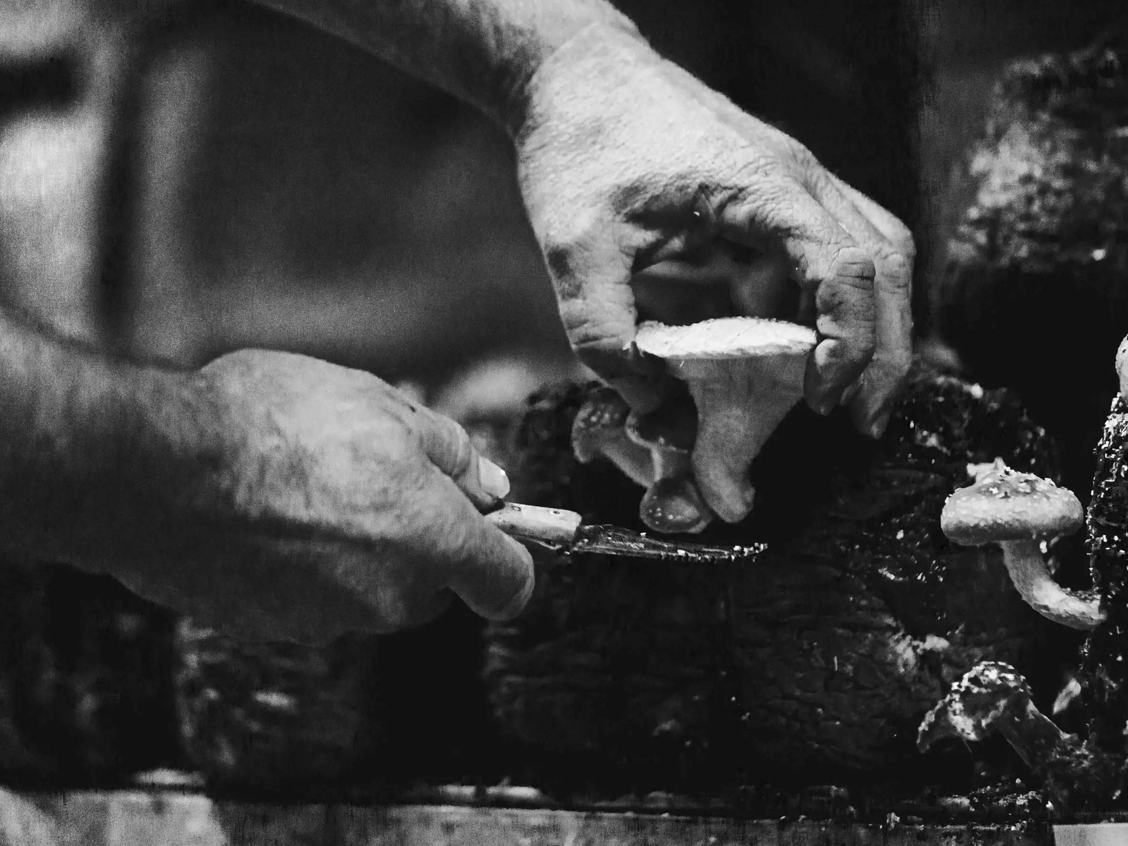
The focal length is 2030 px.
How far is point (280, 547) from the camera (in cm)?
67.4
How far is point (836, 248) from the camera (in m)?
0.67
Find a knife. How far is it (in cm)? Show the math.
Location: (604, 537)
Edges: (484, 514), (757, 555)
Size in the image = √((757 - 484)² + (555 - 514)²) = 276 px
Actual size ≈ 9.8 cm
Depth = focal length · actual size / size in the image = 2030 · 9.8 / 276 = 72.1 cm
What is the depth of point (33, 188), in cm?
76.0
